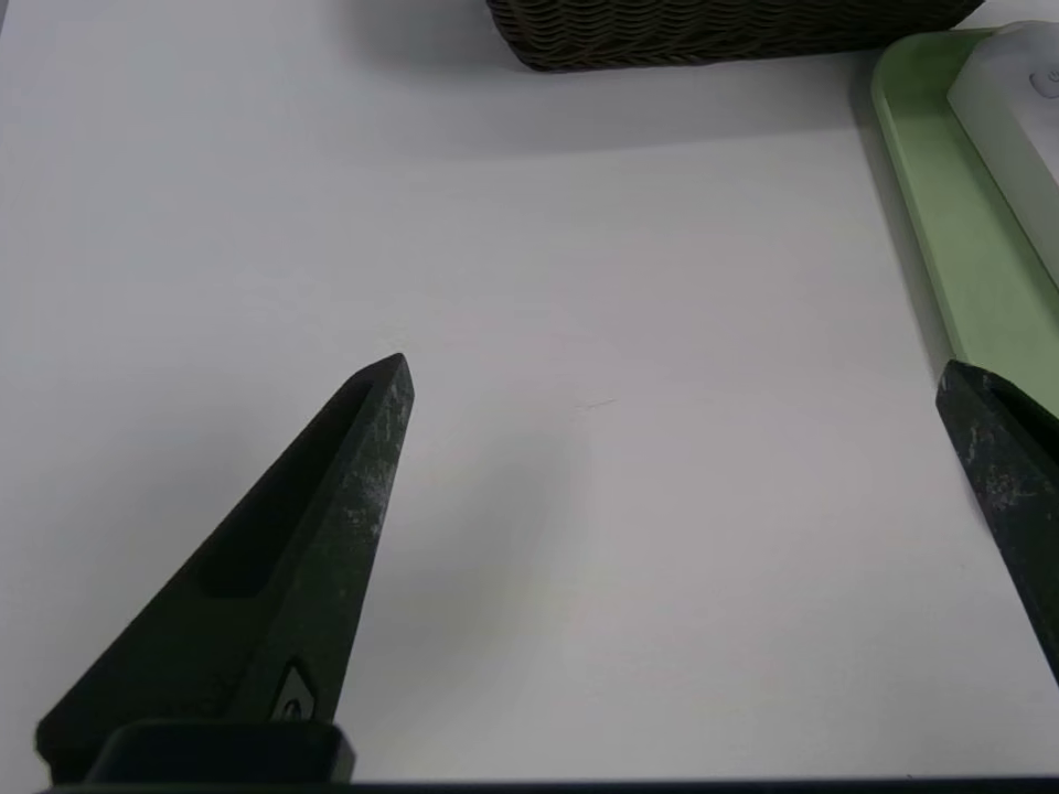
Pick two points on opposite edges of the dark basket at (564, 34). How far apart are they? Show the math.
Real size ≈ 19.8 cm
Opposite edges: (503, 35), (905, 35)
Size in pixels = 905 - 503 = 402 px
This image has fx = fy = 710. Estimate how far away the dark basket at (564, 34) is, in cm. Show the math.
Distance from the camera = focal length · real size / size in pixels = 710 · 19.8 / 402 = 35.0 cm
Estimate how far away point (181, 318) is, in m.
0.299
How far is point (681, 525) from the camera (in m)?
0.271
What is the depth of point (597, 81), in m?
0.352
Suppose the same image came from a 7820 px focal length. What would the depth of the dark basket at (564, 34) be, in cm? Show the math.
Distance from the camera = focal length · real size / size in pixels = 7820 · 19.8 / 402 = 385.2 cm
